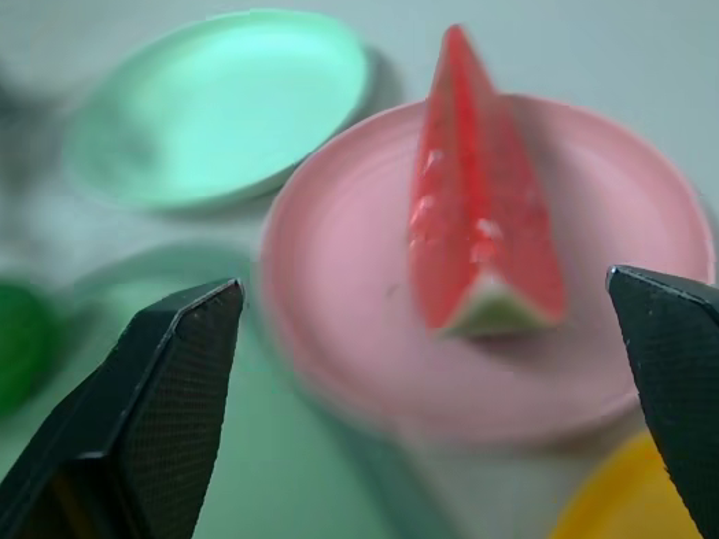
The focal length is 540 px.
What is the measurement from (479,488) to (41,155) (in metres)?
0.33

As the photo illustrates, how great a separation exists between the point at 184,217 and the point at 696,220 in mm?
249

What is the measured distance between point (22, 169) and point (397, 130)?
0.24 metres

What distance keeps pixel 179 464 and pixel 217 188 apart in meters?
0.25

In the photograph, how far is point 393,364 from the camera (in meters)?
0.22

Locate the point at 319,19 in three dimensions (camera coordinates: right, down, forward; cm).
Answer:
(-2.7, -16.9, 36.3)

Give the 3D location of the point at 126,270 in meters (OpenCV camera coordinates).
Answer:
(-0.118, 0.001, 0.279)

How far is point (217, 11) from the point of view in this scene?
43.3 centimetres

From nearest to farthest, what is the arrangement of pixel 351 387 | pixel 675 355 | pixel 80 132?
pixel 675 355 → pixel 351 387 → pixel 80 132

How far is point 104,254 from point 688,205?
286 mm

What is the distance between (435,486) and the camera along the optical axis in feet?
0.64

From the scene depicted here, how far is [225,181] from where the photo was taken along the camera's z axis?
30.4cm

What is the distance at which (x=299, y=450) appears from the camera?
0.682 feet

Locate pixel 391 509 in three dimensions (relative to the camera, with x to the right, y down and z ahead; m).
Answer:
(0.012, 0.085, 0.192)

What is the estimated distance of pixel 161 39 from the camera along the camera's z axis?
0.39m

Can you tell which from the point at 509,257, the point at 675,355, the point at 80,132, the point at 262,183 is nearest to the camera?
the point at 675,355

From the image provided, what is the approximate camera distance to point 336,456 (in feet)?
0.67

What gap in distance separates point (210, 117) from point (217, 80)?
3.9cm

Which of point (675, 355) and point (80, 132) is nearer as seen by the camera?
point (675, 355)

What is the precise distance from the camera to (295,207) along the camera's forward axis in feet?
0.87

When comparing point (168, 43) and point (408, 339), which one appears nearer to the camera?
point (408, 339)

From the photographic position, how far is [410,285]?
24.4 cm

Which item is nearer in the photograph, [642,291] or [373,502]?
[642,291]
